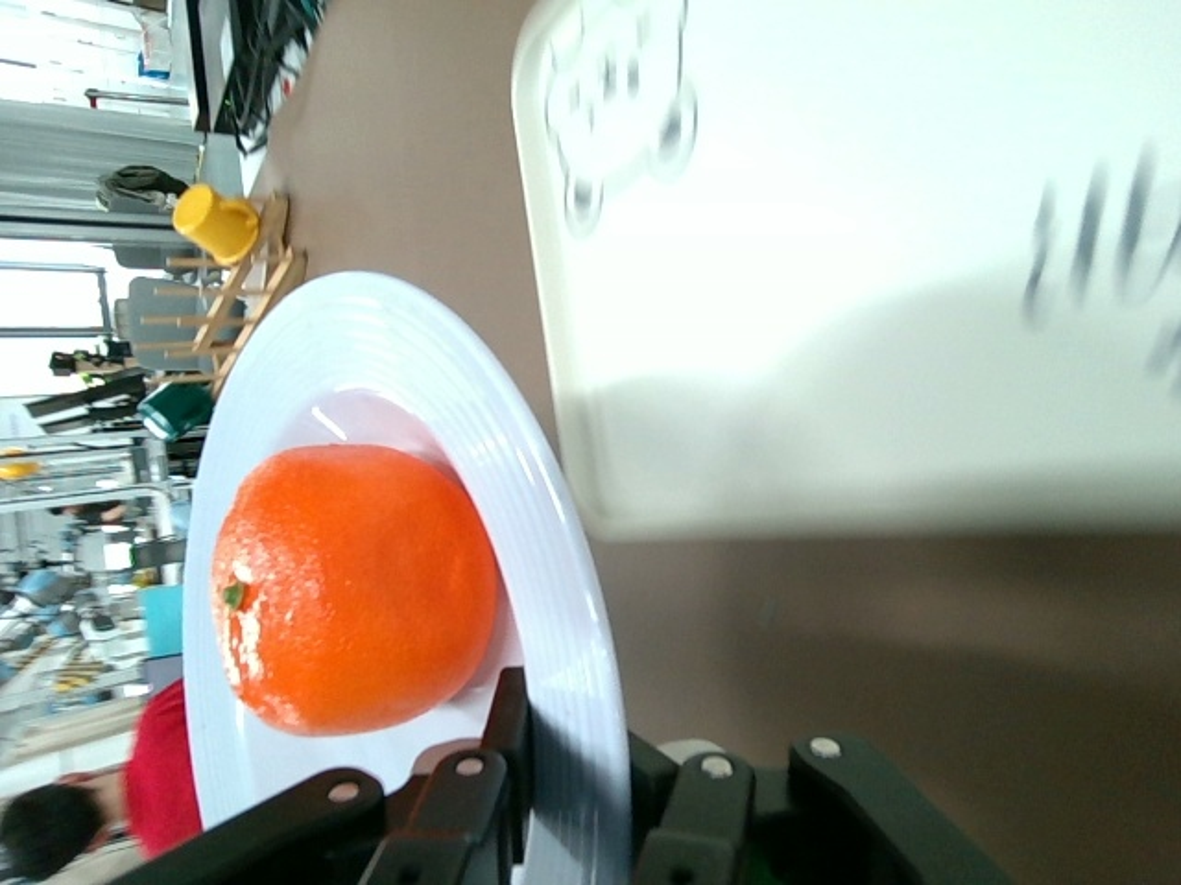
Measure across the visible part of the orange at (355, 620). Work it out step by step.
True size ~ 7.3 cm
Opposite edges: (355, 445), (355, 731)
Apparent size = 731 - 445 = 286 px
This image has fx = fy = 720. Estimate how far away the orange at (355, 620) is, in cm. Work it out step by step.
Depth = focal length * true size / apparent size = 720 * 7.3 / 286 = 18.4 cm
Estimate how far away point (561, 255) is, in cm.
38.1
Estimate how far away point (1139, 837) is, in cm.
18.7
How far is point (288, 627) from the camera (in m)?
0.17
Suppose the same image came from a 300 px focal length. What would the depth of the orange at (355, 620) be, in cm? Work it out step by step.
Depth = focal length * true size / apparent size = 300 * 7.3 / 286 = 7.7 cm
